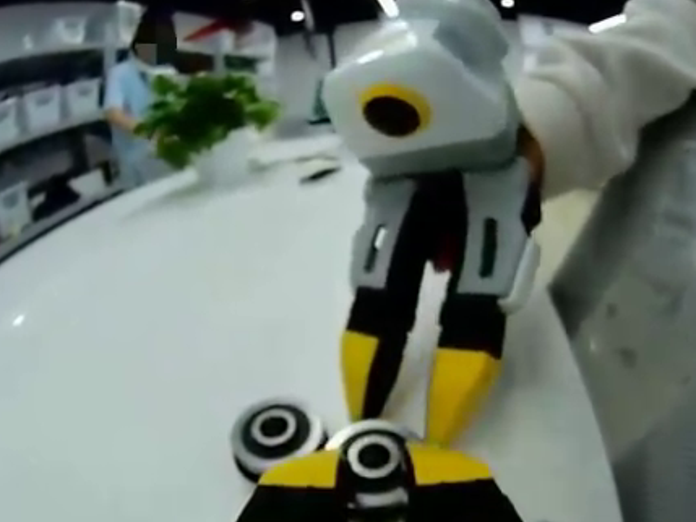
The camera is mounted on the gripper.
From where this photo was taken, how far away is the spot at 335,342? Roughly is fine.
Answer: About 21 cm.
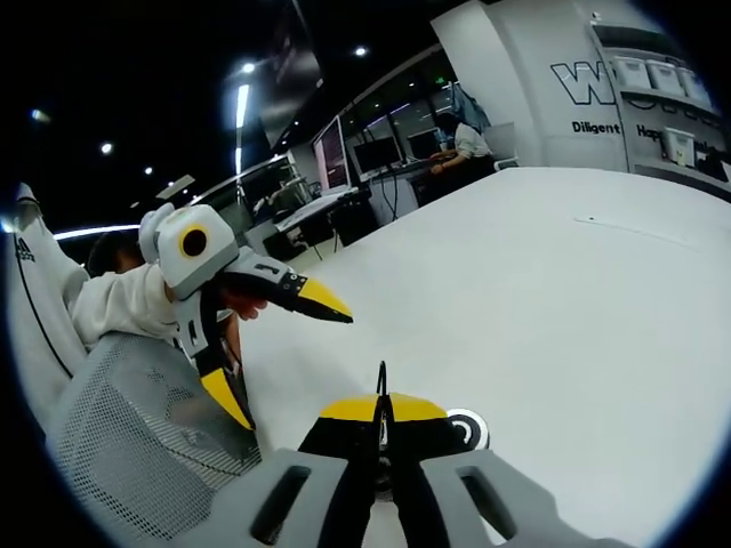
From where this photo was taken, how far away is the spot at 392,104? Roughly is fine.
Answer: About 321 cm.
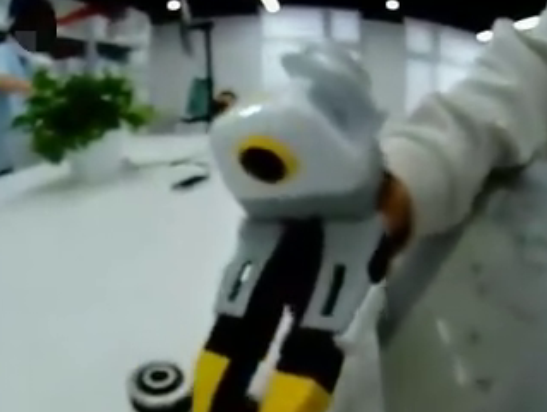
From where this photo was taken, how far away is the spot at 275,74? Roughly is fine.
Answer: About 465 cm.
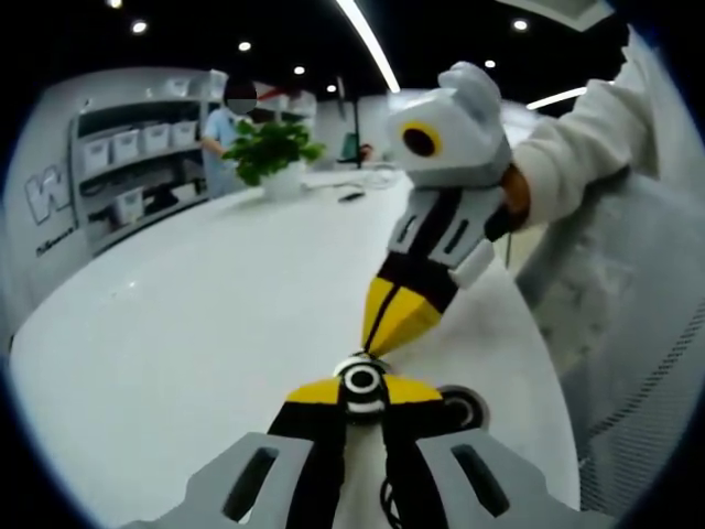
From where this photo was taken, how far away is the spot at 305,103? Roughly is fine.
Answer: About 355 cm.
